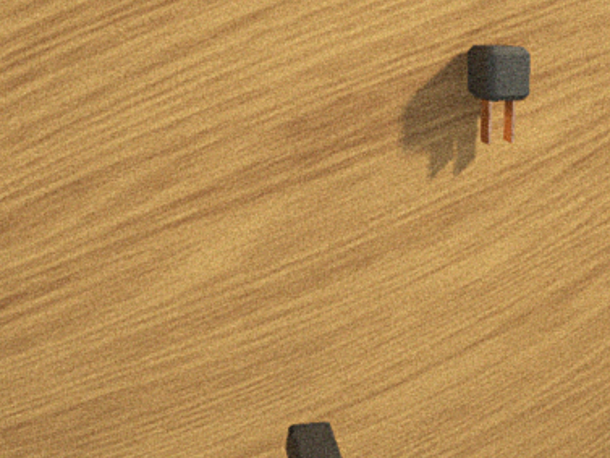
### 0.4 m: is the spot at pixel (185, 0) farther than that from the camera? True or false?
False

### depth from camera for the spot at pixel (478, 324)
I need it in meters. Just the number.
0.278

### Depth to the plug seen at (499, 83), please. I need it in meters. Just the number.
0.212

